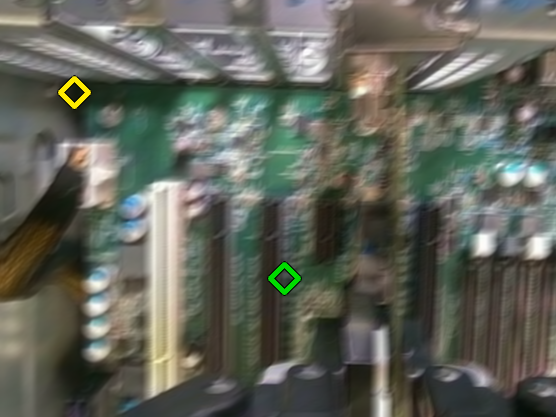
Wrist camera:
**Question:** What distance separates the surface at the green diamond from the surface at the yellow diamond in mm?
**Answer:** From the surface at the green diamond to the surface at the yellow diamond it is 111 mm.

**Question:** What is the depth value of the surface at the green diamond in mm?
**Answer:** In this image, the depth of the surface at the green diamond is roughly 222 mm.

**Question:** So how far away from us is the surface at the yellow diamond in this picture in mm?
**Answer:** From the look of it, the surface at the yellow diamond is 222 mm from the camera.

